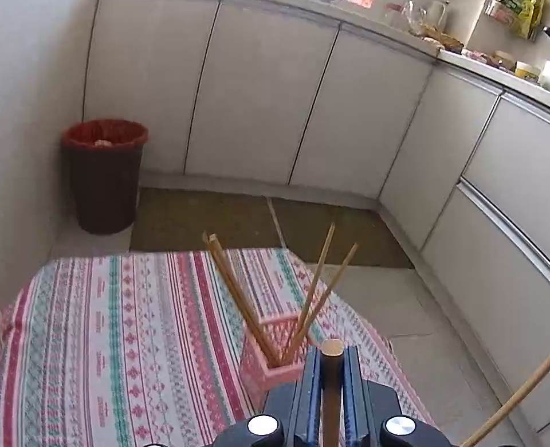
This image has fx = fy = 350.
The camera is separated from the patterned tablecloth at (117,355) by 425 mm.
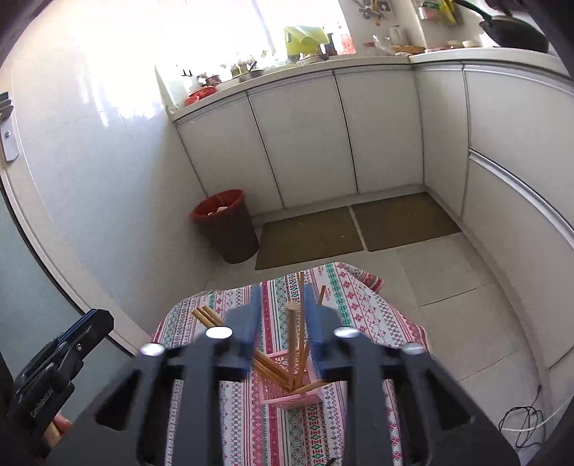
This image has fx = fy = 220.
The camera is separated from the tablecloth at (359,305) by 424 mm.
